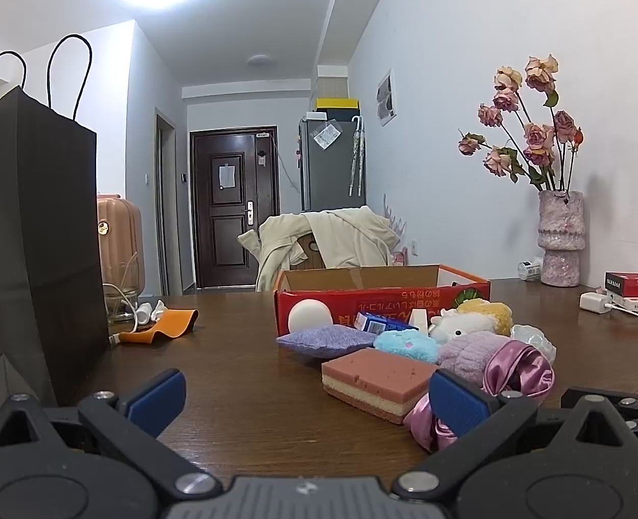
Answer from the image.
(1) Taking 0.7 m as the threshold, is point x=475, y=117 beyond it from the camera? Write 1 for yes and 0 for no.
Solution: 1
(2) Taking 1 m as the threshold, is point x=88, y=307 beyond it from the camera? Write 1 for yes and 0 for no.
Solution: 0
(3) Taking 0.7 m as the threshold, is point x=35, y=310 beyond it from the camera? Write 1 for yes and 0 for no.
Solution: 0
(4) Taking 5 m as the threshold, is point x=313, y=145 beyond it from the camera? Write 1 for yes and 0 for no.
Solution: 0
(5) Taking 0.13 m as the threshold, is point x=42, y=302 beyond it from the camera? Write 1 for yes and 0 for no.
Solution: 1
